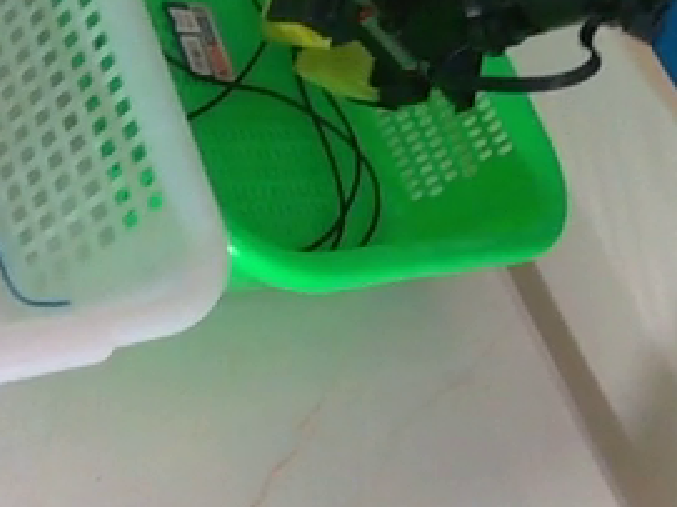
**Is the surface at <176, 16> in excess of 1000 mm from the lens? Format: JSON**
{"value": false}

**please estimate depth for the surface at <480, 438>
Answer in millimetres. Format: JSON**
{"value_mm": 558}

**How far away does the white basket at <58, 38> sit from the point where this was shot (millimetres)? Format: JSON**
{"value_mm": 391}

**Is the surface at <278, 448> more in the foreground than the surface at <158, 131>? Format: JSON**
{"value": false}

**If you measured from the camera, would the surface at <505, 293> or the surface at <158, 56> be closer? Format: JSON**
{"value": "surface at <158, 56>"}

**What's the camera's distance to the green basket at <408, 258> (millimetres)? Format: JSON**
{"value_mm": 430}

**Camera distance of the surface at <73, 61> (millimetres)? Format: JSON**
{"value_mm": 387}

